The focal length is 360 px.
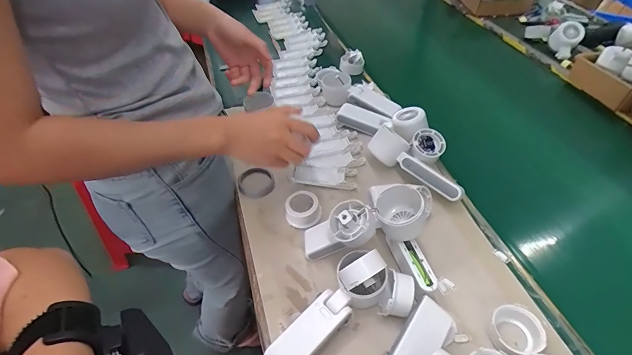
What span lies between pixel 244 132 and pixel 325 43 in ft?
1.864

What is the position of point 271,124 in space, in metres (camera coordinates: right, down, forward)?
(-0.054, -0.065, 0.439)

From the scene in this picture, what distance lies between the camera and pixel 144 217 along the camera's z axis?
19.64 inches

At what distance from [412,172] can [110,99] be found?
418 mm

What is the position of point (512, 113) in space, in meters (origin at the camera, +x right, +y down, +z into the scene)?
(0.565, -0.185, 1.025)

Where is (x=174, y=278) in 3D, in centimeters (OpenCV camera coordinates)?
(-49.3, 35.1, 123.8)

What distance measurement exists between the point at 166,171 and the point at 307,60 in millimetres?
501

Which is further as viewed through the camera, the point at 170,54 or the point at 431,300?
the point at 170,54

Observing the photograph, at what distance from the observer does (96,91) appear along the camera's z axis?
1.279ft

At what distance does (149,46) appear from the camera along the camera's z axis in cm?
42.5

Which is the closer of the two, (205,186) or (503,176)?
(205,186)

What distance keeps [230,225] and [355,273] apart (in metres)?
0.266

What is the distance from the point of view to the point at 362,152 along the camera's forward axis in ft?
2.056

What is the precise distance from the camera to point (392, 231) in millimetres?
453

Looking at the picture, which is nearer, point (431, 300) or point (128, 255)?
point (431, 300)

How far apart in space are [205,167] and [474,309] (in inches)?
15.47

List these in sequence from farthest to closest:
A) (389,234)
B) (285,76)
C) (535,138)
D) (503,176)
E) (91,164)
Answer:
(503,176), (535,138), (285,76), (389,234), (91,164)

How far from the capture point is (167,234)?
53.1cm

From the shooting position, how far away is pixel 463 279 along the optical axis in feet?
1.518

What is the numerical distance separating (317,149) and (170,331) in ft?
2.701

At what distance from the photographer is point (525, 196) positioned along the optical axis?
103.9 cm

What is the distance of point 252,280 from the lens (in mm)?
474

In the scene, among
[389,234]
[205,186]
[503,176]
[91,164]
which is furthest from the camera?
[503,176]
